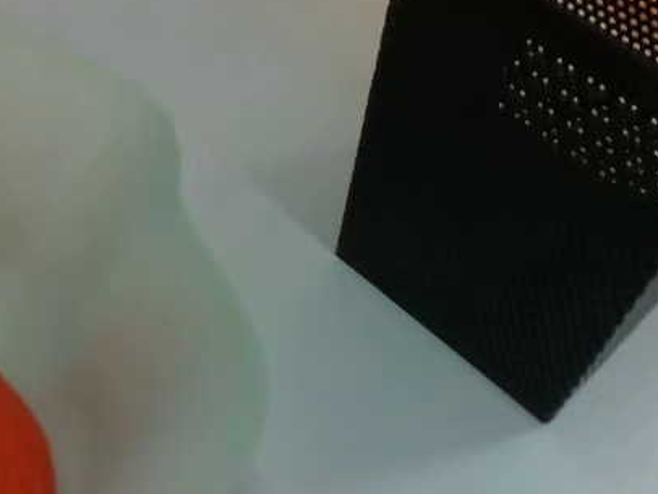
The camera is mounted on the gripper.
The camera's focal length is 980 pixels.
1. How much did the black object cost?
I can't tell its price from the photo.
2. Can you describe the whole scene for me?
A black container with small holes in it sits on a pale, smooth surface. On the left is a blurry, pale green, see-through-looking shape with a wavy edge. Part of something bright red-orange shows at the lower left edge.
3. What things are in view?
A black perforated container, a blurry pale green shape, part of a red-orange object and a pale surface.
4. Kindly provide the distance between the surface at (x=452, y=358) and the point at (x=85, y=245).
Roughly 3.9 in.
